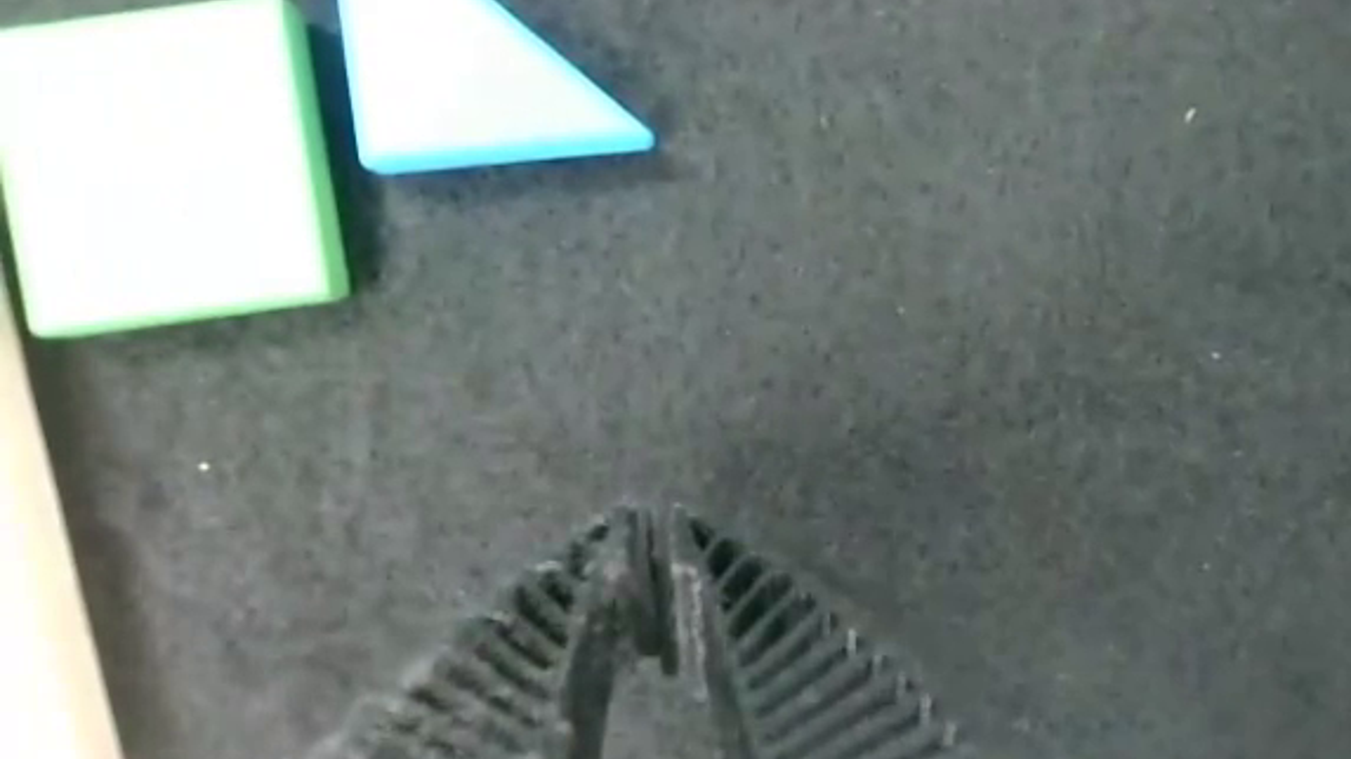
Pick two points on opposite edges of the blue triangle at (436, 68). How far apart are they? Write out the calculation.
Physical span: about 2.5 cm
Opposite edges: (361, 159), (494, 0)
Span in pixels = sqrt((494 - 361)^2 + (159 - 0)^2) = 207 px
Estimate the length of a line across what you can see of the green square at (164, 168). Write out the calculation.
Physical span: about 3.6 cm
Opposite edges: (143, 13), (186, 318)
Span in pixels = sqrt((186 - 143)^2 + (318 - 13)^2) = 308 px
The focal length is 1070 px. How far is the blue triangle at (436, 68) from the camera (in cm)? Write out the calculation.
Depth = focal length * physical span / span in pixels = 1070 * 2.5 / 207 = 12.9 cm
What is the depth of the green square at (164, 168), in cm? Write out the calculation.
Depth = focal length * physical span / span in pixels = 1070 * 3.6 / 308 = 12.5 cm
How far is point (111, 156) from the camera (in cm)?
12.6
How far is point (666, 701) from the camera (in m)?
0.141
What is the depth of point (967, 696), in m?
0.143
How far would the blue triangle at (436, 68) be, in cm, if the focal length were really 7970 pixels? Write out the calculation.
Depth = focal length * physical span / span in pixels = 7970 * 2.5 / 207 = 96.3 cm
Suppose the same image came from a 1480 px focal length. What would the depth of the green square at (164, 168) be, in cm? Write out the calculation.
Depth = focal length * physical span / span in pixels = 1480 * 3.6 / 308 = 17.3 cm
